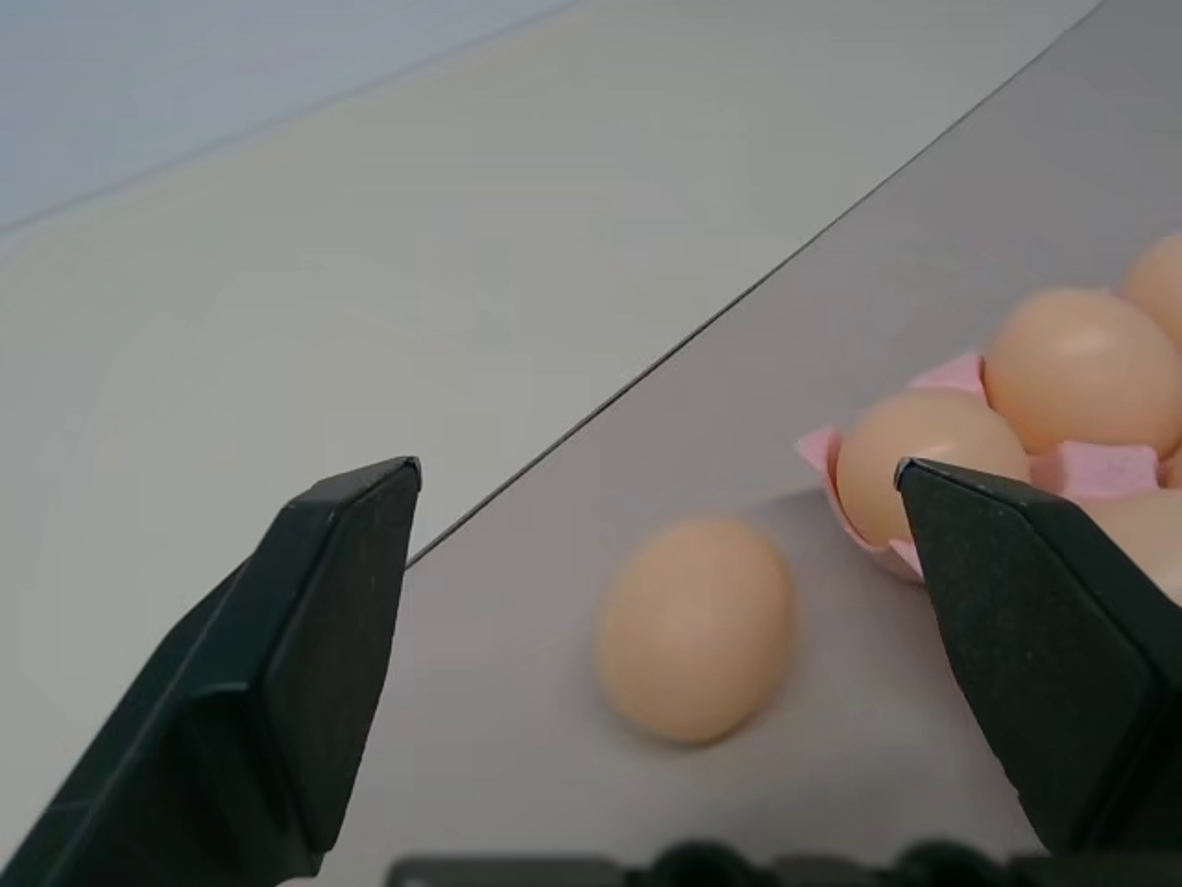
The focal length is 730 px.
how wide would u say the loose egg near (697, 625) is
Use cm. Around 3.9 cm across.
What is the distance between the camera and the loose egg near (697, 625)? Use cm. The loose egg near (697, 625) sits about 13.4 cm away.
